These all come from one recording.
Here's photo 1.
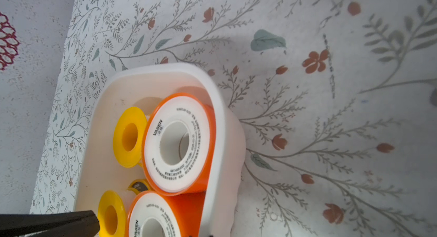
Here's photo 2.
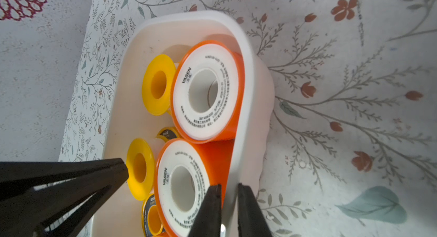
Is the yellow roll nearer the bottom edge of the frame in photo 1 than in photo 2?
yes
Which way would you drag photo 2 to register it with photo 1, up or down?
down
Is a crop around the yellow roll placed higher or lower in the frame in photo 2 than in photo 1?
higher
